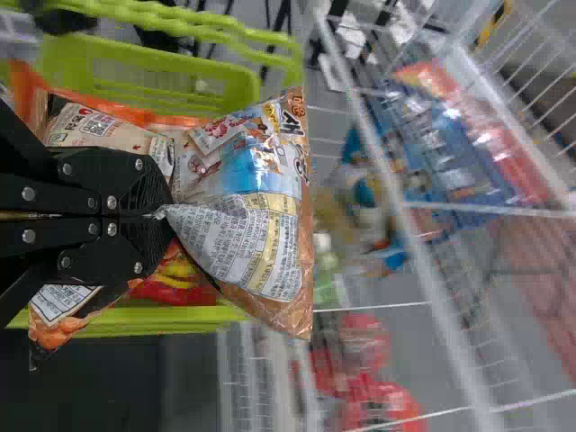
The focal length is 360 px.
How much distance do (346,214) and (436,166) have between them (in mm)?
150

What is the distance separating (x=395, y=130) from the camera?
512mm

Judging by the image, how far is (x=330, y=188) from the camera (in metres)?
0.59

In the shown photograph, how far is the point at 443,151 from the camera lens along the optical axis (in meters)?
0.48

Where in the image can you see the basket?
[154, 72]

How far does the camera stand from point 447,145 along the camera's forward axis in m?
0.49

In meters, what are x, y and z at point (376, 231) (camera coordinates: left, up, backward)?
(-0.123, -0.026, -0.517)

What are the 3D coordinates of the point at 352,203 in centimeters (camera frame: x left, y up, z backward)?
(-9.3, 1.6, -55.1)

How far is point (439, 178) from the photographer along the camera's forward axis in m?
0.47

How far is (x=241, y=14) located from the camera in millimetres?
2360

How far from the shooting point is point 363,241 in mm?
535

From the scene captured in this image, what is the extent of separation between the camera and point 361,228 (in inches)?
21.16
